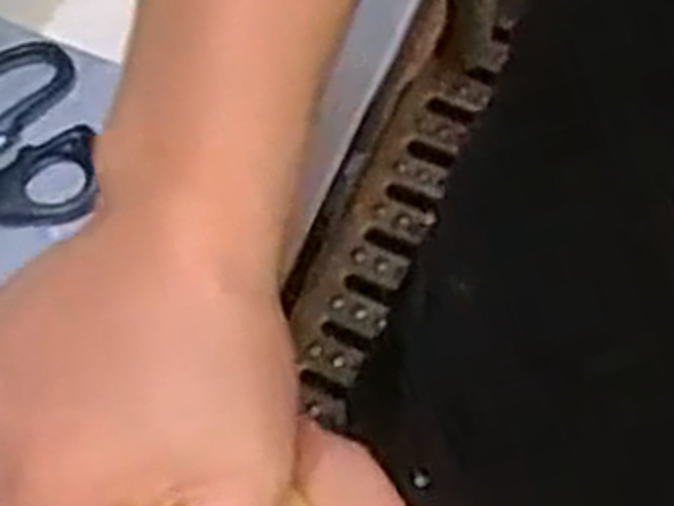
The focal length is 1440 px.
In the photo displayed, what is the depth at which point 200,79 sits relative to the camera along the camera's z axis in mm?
378

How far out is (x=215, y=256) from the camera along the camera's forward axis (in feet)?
1.234

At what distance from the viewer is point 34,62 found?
727mm

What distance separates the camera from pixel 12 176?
2.320 feet

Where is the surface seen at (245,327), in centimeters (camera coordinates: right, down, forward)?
(-2.4, 2.0, 37.7)

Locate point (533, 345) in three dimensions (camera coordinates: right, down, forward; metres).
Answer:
(0.056, 0.026, 0.417)

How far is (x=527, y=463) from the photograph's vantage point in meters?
0.430

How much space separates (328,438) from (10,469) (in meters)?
0.090

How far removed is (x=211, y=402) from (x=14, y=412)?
50 mm

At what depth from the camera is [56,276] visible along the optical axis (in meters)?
0.390

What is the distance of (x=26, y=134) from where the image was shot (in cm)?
71.2

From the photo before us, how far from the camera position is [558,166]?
39.3 cm

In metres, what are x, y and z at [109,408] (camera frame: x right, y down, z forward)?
(-0.058, 0.039, 0.366)

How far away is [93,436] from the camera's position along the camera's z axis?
0.364 meters
